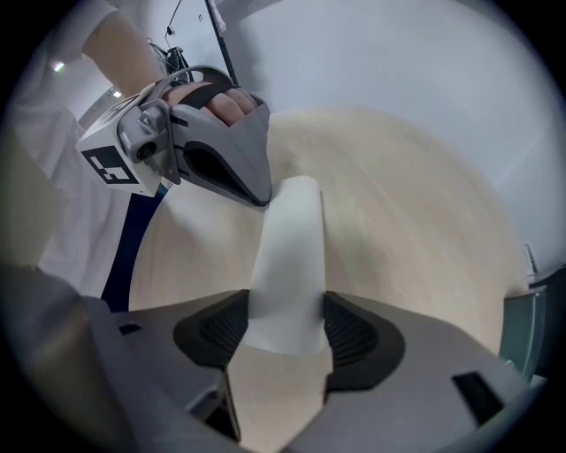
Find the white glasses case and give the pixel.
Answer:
(288, 256)

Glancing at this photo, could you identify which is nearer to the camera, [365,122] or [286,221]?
[286,221]

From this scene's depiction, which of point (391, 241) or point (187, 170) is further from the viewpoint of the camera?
point (391, 241)

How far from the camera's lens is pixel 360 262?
12.9 cm

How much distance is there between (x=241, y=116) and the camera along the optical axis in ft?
0.31

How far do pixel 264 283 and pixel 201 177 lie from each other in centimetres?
11.5

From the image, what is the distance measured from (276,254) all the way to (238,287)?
66 millimetres

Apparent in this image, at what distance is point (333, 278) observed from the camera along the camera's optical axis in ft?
0.41

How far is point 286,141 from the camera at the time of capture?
0.24 metres

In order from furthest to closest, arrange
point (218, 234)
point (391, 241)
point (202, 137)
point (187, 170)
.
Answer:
point (218, 234) → point (391, 241) → point (187, 170) → point (202, 137)

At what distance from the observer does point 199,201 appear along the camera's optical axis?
20.0 cm

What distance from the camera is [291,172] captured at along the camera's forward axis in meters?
0.20

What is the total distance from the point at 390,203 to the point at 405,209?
2.5 cm

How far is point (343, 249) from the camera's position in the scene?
0.449 ft

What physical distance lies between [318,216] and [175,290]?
0.661 ft

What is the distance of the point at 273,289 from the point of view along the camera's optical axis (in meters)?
0.10

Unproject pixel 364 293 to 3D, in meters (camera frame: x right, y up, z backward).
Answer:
(0.080, -0.066, -0.114)

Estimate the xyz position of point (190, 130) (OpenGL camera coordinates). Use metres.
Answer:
(-0.067, 0.069, -0.071)
